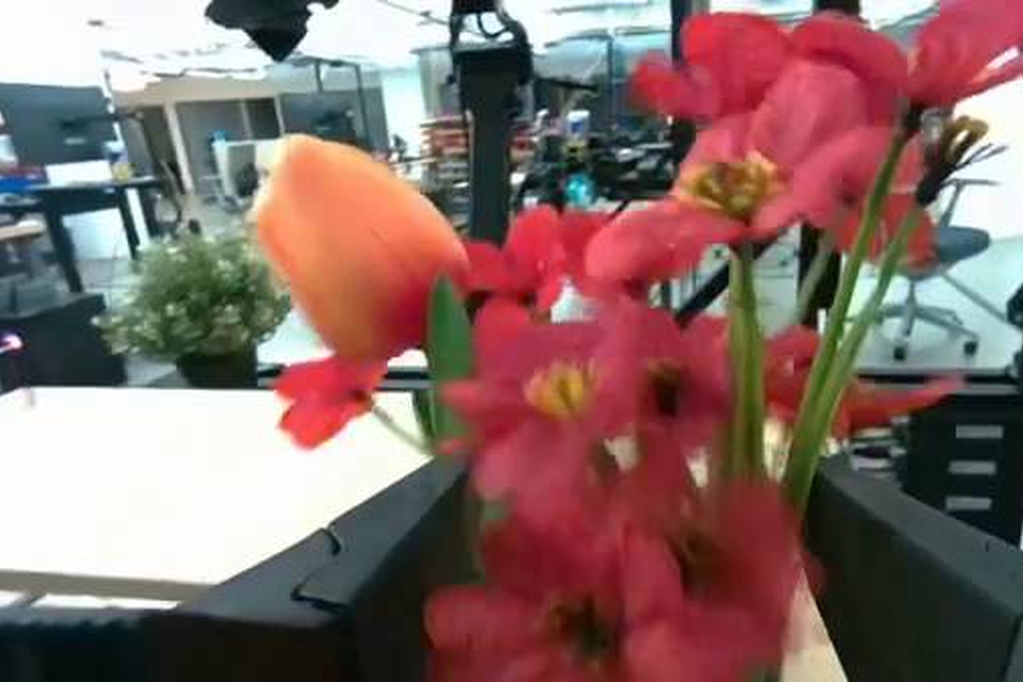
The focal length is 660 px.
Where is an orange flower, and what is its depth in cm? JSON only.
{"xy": [360, 240], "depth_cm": 11.4}
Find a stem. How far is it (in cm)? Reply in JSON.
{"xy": [796, 473], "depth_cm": 10.4}
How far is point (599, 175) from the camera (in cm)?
248.9
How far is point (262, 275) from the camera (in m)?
0.736
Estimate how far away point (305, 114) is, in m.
4.174
